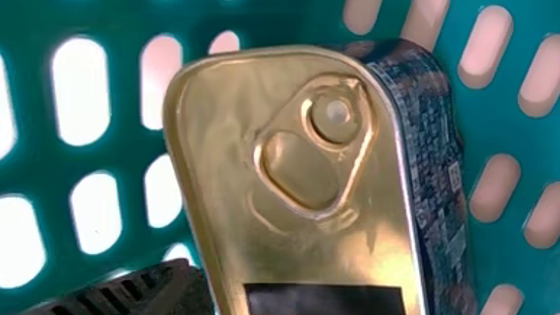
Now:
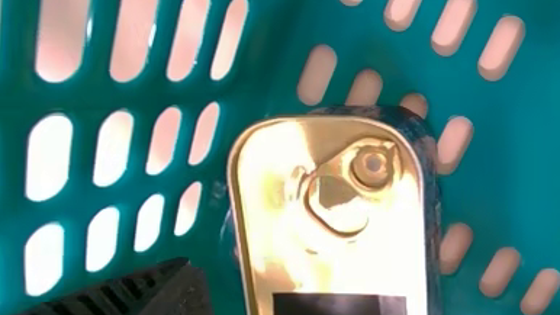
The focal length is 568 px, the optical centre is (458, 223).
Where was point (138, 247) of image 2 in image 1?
[156, 222]
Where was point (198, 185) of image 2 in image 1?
hidden
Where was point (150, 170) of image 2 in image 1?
[147, 122]
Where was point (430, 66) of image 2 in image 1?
out of view
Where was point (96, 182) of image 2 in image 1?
[67, 139]
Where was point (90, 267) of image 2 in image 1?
[88, 249]
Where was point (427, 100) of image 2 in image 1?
[510, 16]
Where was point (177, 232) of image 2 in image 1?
hidden
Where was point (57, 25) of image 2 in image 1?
out of view
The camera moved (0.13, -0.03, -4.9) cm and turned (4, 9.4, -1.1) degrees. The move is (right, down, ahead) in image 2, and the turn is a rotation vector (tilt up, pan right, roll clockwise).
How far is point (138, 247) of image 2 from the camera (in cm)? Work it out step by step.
Same point in image 1: (156, 222)
Lens distortion: small
With the camera's turn undone = (156, 222) rotated by (-4, -9.4, 1.1) degrees = (23, 256)
Disparity in x = 23 − 138 = -115 px
Pixels from centre = 23 − 458 = -435 px
Depth = (focal length × move right − pixels from centre × move ahead) / disparity = (568 × 0.13 − (-435) × (-4.9)) / (-115) = (73.84 − 2131.5) / (-115) = -2057.66 / (-115) = 17.9 cm
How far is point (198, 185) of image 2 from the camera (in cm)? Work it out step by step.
Same point in image 1: hidden, so can't triangulate
Estimated depth ≈ 19.2 cm
